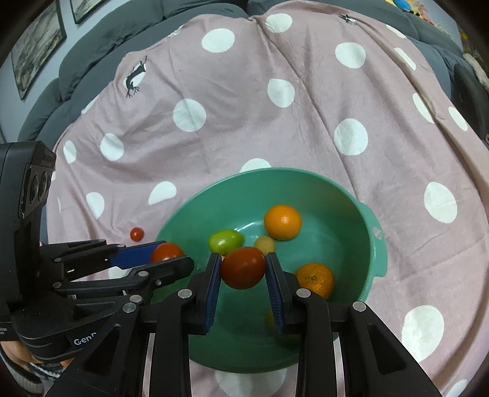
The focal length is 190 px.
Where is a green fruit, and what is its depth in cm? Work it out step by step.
Position in the image: (226, 240)
Edge pixels: (210, 249), (240, 233)
Size in pixels = √((240 - 210)² + (249 - 233)²) = 34 px
Real size ≈ 4.2 cm
Distance = focal length · real size / size in pixels = 190 · 4.2 / 34 = 23.5 cm
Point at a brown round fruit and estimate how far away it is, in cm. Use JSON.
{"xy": [243, 266], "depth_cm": 10.3}
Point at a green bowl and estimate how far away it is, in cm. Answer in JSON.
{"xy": [340, 234], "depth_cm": 17.5}
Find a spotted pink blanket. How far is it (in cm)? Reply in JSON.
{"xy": [308, 86], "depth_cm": 30.4}
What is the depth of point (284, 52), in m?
0.29
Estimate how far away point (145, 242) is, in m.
0.32
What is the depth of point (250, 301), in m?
0.18
